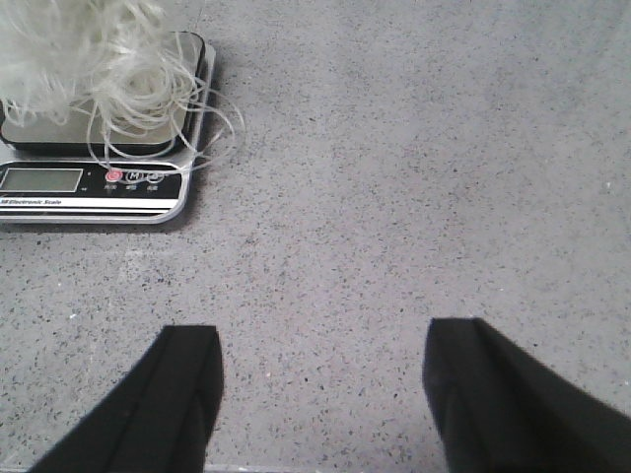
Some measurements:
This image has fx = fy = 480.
Prompt: At what distance from the camera does the point at (325, 275) appear, in cm? A rough figure will do.
Response: approximately 32 cm

Prompt: Camera distance of the point at (606, 250), in cm? A rough figure will do.
Response: approximately 34 cm

Prompt: Would you say the point at (216, 24) sits under 100 cm away from the camera?
Response: yes

Prompt: How far from the point at (266, 411) is the point at (74, 92), in cm? A rough figure will do.
Response: approximately 26 cm

Prompt: Please tell me the depth of the point at (610, 306) as seen from the camera. (in cm) A rough figure will do.
Response: approximately 31 cm

Prompt: The point at (325, 275) and the point at (610, 306): distance, in cm? A rough figure will do.
Response: approximately 18 cm

Prompt: Compute the depth of the point at (90, 227) in camera coordinates. (in cm) A rough figure will do.
Response: approximately 35 cm

